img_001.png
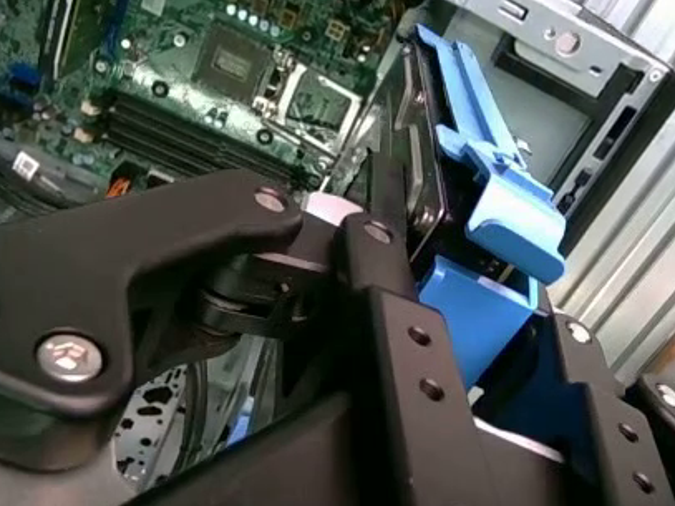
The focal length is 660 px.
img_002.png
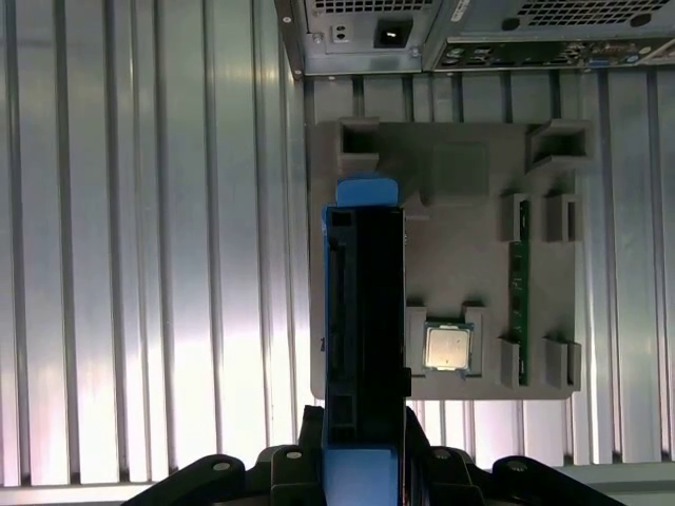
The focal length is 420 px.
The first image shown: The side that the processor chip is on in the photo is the left.
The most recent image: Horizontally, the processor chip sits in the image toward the right.
